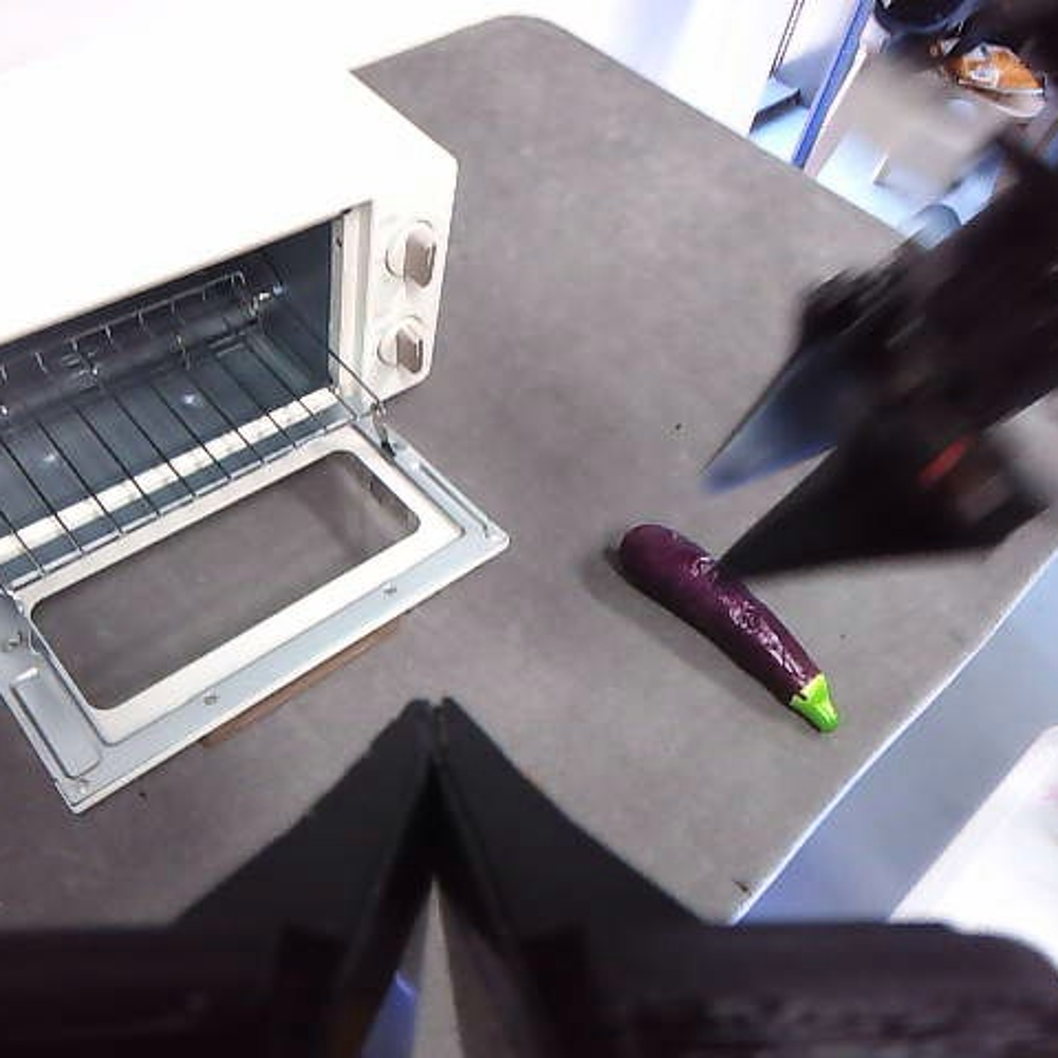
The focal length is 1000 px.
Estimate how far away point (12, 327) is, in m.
0.466
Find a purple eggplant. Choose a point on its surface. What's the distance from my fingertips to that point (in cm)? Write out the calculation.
Where the fingertips would meet: at (439, 770), depth ≈ 12.3 cm
Purple eggplant: at (728, 624), depth ≈ 62.9 cm
Forward = object depth − fingertip depth = 62.9 − 12.3 = 50.6 cm
Right of the fingertips ≈ 18.6 cm
Down from the fingertips ≈ 3.0 cm
Total distance = √(forward² + right² + down²) = √(50.6² + 18.6² + 3.0²) = 54.0 cm
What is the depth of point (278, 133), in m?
0.579
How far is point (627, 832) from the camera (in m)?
0.564
